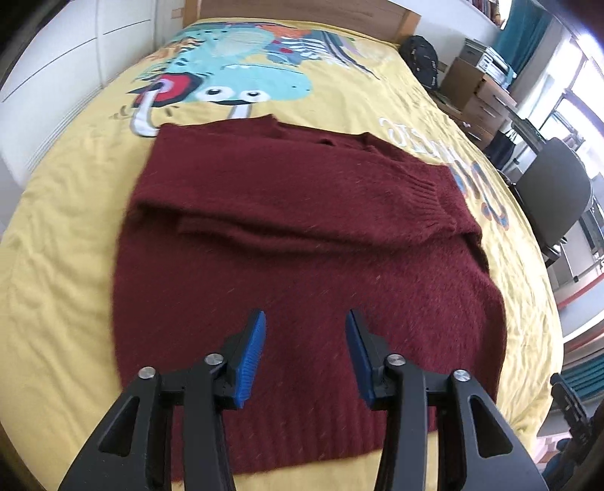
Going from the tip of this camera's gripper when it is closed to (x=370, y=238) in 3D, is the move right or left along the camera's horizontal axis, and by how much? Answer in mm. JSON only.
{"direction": "right", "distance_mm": 68}

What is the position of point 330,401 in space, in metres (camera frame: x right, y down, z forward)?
(0.022, 0.126, 0.166)

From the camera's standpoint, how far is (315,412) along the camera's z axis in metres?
0.160

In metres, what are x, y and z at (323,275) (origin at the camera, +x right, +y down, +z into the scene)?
(0.019, 0.021, 0.219)

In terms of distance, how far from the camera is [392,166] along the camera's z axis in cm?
30.0

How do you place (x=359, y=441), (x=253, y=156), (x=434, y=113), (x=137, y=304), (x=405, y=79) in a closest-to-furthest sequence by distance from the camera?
(x=359, y=441) → (x=137, y=304) → (x=253, y=156) → (x=434, y=113) → (x=405, y=79)

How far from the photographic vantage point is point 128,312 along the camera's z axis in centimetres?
17.5

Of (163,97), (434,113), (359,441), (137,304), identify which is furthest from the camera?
(434,113)

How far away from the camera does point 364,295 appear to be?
0.718 ft

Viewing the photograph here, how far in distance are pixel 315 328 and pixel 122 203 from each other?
0.955ft

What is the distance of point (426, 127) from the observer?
54.8cm

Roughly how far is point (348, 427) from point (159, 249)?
246 mm

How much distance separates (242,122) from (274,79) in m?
0.299

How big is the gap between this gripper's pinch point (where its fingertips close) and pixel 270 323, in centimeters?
7.4

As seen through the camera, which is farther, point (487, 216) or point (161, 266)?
point (487, 216)

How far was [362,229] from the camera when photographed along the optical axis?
23.1 centimetres

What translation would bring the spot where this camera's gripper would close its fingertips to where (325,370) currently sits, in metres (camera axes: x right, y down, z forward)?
(0.019, 0.066, 0.049)

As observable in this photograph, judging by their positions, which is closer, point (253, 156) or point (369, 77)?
point (253, 156)

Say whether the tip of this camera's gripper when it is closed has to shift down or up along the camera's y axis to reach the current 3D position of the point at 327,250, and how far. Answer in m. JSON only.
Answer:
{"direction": "up", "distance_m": 0.037}

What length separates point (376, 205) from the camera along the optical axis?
0.254 metres

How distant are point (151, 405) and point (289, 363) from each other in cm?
14.4

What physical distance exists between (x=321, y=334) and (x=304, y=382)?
4.5 centimetres

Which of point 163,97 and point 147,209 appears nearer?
point 147,209

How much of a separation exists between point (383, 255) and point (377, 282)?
33 mm

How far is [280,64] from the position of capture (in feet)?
1.885

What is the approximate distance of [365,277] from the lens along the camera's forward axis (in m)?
0.227

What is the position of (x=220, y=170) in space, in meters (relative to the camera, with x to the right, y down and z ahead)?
(-0.093, -0.091, 0.236)
